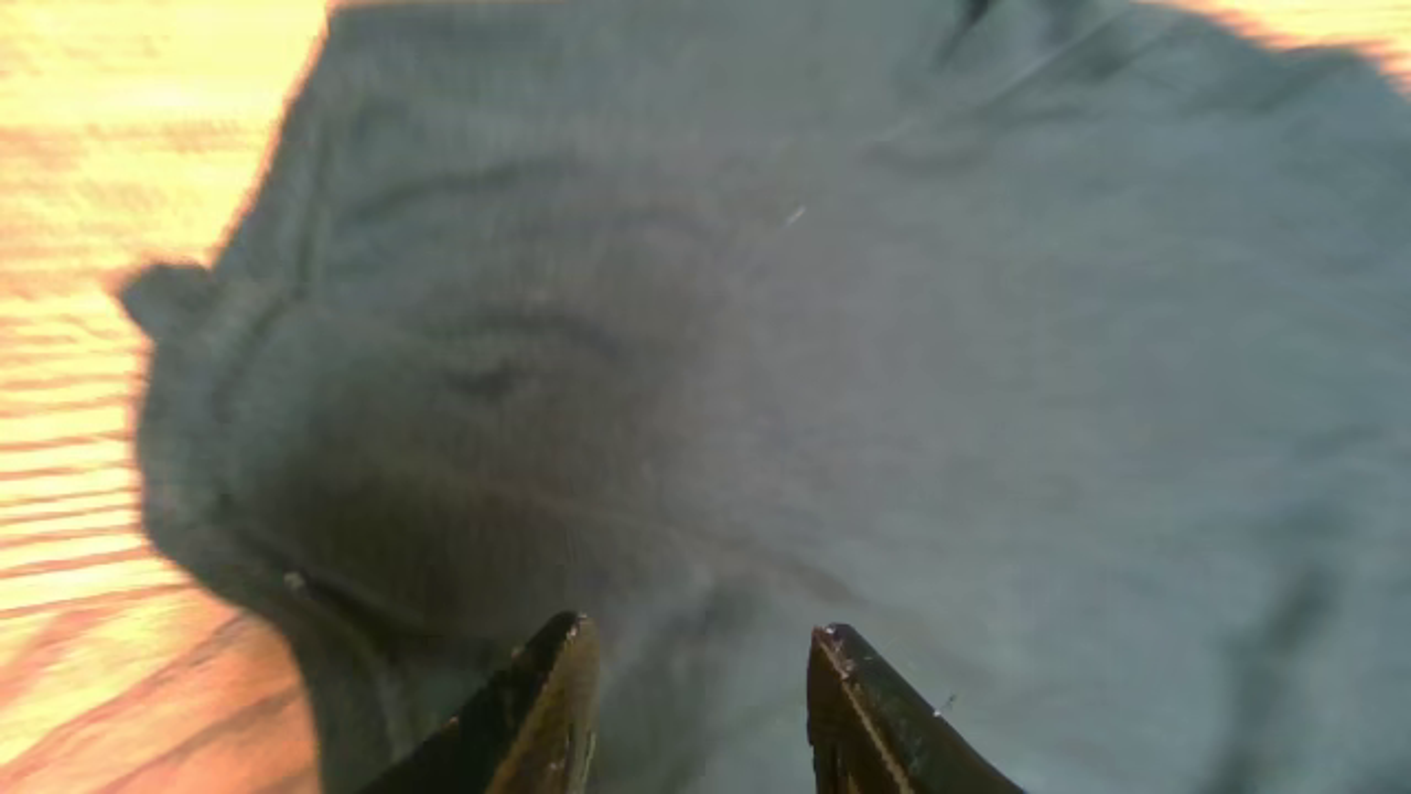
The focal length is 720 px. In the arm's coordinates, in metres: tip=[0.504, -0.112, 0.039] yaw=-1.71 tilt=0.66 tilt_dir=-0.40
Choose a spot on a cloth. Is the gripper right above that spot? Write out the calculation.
Cloth: pixel (741, 320)
Going straight down, the gripper lands at: (655, 611)
Offset right in the picture ≈ 0.017 m
Offset up in the picture ≈ 0.060 m
Picture right, in the arm's axes = (cos(yaw), sin(yaw)) = (cos(-1.71), sin(-1.71)) = (-0.139, -0.990)
Picture up, in the arm's axes = (-sin(yaw), cos(yaw)) = (0.990, -0.139)
Move = offset right · picture right + offset up · picture up = 0.017 · (-0.139, -0.990) + 0.060 · (0.990, -0.139) = (0.057, -0.025) m
New position = tip + move = (0.504, -0.112) + (0.057, -0.025) = (0.561, -0.137) m
Length of the move = √(0.057² + (-0.025)²) = 0.062 m
Lined up (within 0.02 m)? 0.062 ≥ 0.02, so no
